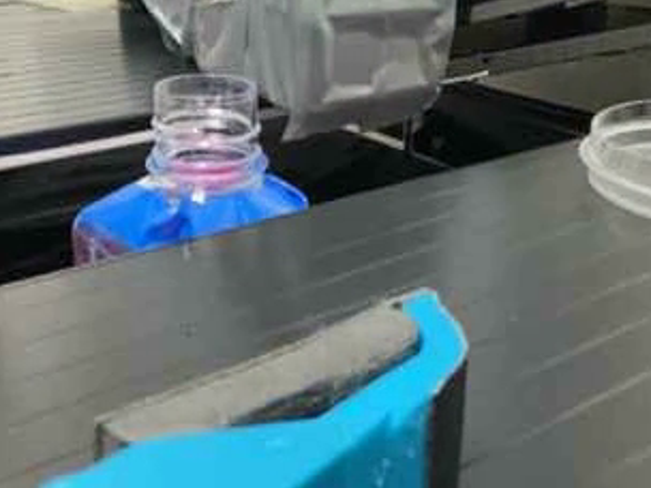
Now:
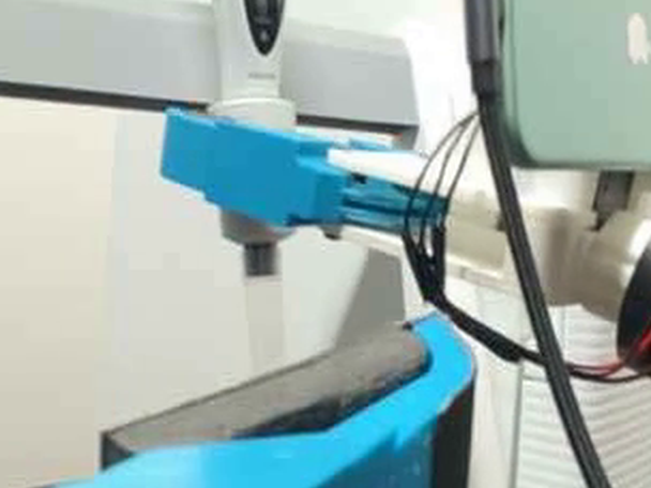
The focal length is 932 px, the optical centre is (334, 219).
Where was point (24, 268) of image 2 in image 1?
out of view
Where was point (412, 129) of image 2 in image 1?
out of view
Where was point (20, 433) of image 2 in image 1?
out of view
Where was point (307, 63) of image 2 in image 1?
out of view
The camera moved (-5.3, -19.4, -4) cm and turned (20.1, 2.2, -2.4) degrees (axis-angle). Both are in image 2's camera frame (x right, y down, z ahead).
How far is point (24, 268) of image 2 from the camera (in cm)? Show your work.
Same point in image 1: out of view, so can't triangulate
Estimated depth ~ 89.4 cm
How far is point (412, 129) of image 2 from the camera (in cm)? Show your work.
Same point in image 1: out of view, so can't triangulate
Estimated depth ~ 50.1 cm
